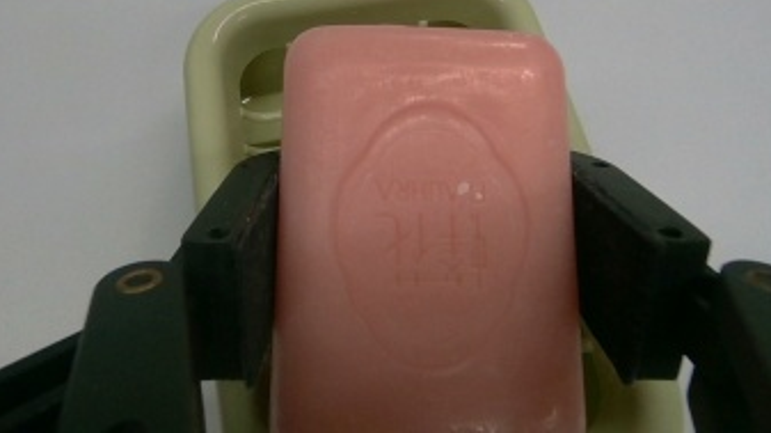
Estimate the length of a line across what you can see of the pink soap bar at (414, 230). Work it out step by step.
Actual size ≈ 4.8 cm
Endpoints: (280, 230), (570, 230)
Size in the image = 570 - 280 = 290 px
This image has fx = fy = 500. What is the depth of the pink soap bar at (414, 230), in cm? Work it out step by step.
Depth = focal length * actual size / size in the image = 500 * 4.8 / 290 = 8.3 cm
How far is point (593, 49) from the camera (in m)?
0.155
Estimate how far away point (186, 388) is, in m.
0.049
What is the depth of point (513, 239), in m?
0.079
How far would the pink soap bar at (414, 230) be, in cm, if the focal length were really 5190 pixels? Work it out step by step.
Depth = focal length * actual size / size in the image = 5190 * 4.8 / 290 = 85.9 cm
